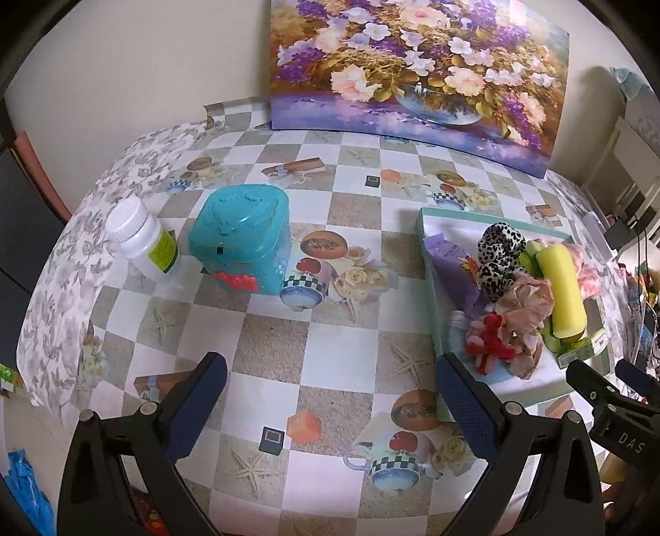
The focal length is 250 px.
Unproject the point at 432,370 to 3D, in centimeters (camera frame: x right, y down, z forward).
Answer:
(9.8, 8.3, 21.5)

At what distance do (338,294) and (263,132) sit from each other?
1.215 feet

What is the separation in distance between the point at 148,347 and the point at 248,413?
0.139 metres

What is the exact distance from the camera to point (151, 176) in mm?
375

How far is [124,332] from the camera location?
0.229m

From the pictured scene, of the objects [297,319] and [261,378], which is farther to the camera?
[297,319]

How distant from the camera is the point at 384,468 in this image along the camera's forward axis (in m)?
0.174

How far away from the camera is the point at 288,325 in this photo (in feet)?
0.786

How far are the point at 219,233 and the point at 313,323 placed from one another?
120mm

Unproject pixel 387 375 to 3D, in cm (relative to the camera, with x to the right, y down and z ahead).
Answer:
(5.3, 8.4, 21.5)

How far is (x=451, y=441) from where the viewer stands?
0.593ft

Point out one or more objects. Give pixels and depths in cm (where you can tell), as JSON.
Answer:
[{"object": "leopard-print scrunchie", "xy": [498, 255], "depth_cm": 21.4}, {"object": "shallow teal-rimmed tray", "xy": [432, 286]}, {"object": "yellow sponge", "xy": [562, 289]}, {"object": "white pill bottle", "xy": [144, 239], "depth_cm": 20.7}, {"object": "teal plastic toy box", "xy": [243, 239], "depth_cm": 18.3}, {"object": "pink floral scrunchie", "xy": [526, 316], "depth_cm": 16.8}]

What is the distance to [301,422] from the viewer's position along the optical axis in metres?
0.196

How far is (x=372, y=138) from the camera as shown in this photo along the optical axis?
39.6 cm

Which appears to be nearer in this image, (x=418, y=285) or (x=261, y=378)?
(x=261, y=378)

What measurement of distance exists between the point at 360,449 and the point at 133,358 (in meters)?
0.257

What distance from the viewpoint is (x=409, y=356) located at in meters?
0.223

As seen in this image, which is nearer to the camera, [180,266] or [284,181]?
[180,266]
